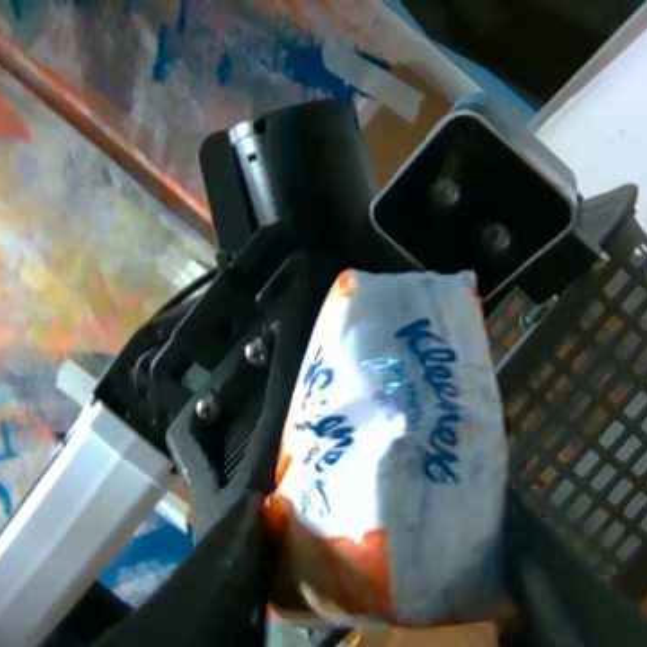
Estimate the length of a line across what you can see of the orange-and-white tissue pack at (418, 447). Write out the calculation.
Real span ≈ 3.3 cm
Opposite edges: (282, 446), (506, 449)
Span in pixels = √((506 − 282)² + (449 − 446)²) = 224 px
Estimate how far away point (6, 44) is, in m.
0.923
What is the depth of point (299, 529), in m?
0.083
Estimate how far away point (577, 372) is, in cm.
53.7
